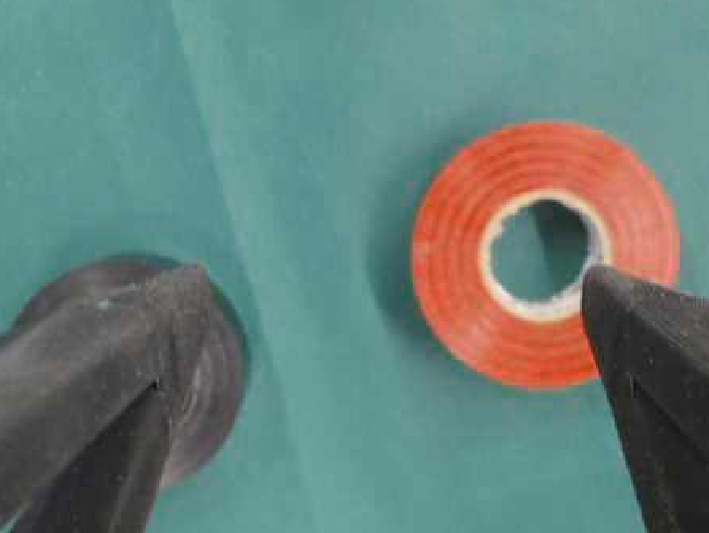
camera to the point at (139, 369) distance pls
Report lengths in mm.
The depth is 130 mm.
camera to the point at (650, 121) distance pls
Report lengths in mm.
The depth is 292 mm.
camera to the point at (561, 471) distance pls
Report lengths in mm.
The depth is 305 mm.
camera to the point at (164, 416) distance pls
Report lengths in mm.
The depth is 144 mm.
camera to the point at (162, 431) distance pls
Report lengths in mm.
The depth is 142 mm.
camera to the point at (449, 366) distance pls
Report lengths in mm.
The depth is 302 mm.
